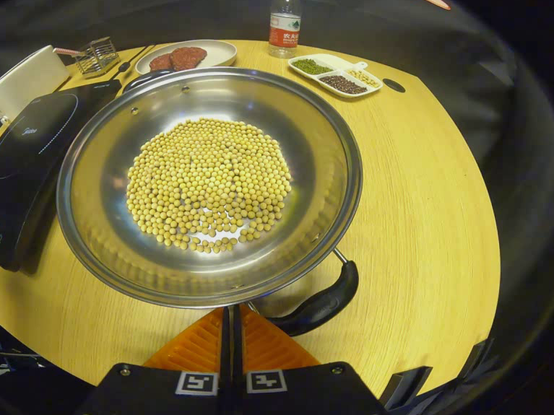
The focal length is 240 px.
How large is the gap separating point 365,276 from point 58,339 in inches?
13.23

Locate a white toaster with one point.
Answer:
(24,82)

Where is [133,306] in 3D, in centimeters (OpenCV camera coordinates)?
(-12.6, 10.4, 16.2)

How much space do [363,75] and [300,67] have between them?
0.138 metres

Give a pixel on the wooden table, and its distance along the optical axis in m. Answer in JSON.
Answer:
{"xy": [413, 201], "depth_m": 0.255}

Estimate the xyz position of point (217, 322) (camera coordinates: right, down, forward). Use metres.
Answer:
(-0.030, 0.074, 0.112)

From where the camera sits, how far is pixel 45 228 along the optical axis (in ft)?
0.568

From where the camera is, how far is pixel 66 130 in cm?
18.7

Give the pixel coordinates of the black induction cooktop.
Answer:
(19, 165)

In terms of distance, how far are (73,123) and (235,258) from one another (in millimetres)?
285

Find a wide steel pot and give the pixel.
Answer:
[316,165]

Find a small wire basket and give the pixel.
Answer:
(97, 57)

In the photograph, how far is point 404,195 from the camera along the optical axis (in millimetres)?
258

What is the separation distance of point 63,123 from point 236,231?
29.4 cm

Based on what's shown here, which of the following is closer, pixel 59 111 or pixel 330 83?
pixel 59 111

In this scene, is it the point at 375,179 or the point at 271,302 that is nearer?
the point at 271,302

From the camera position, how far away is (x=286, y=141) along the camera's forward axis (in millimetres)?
223

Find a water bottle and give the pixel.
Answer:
(284, 21)

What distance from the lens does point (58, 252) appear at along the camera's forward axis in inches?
6.56

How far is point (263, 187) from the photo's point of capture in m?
0.209

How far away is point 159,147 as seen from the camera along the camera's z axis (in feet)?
0.697

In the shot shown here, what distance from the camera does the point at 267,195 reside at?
20.6cm

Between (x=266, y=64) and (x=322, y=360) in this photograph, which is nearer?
(x=322, y=360)
